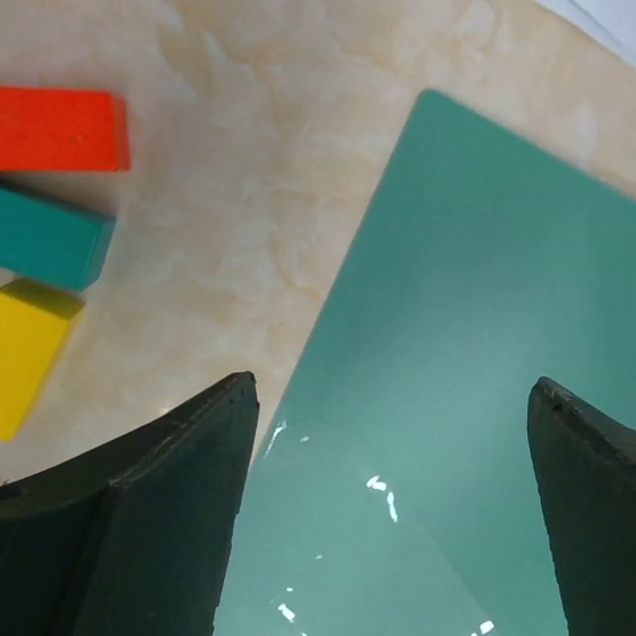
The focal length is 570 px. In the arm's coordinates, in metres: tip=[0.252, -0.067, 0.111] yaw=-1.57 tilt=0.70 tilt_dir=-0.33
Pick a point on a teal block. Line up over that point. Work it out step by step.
Teal block: pixel (12, 228)
Spot straight below the gripper: (325, 316)
Error right in the picture ≈ -0.106 m
Error up in the picture ≈ 0.039 m
Picture right, in the arm's axes = (cos(yaw), sin(yaw)) = (cos(-1.57), sin(-1.57)) = (0.001, -1.000)
Picture up, in the arm's axes = (-sin(yaw), cos(yaw)) = (1.000, 0.001)
Move = error right · picture right + error up · picture up = -0.106 · (0.001, -1.000) + 0.039 · (1.000, 0.001) = (0.039, 0.106) m
Target = tip + move = (0.252, -0.067) + (0.039, 0.106) = (0.291, 0.039) m
Distance to move = √(0.039² + 0.106²) = 0.113 m
Lined up before moving (within 0.02 m)? 0.113 ≥ 0.02, so no
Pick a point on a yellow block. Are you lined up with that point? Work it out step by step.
Yellow block: pixel (20, 334)
Spot straight below the gripper: (325, 316)
Error right in the picture ≈ -0.108 m
Error up in the picture ≈ 0.004 m
Picture right, in the arm's axes = (cos(yaw), sin(yaw)) = (cos(-1.57), sin(-1.57)) = (0.001, -1.000)
Picture up, in the arm's axes = (-sin(yaw), cos(yaw)) = (1.000, 0.001)
Move = error right · picture right + error up · picture up = -0.108 · (0.001, -1.000) + 0.004 · (1.000, 0.001) = (0.004, 0.108) m
Target = tip + move = (0.252, -0.067) + (0.004, 0.108) = (0.256, 0.041) m
Distance to move = √(0.004² + 0.108²) = 0.108 m
Lined up (within 0.02 m)? 0.108 ≥ 0.02, so no
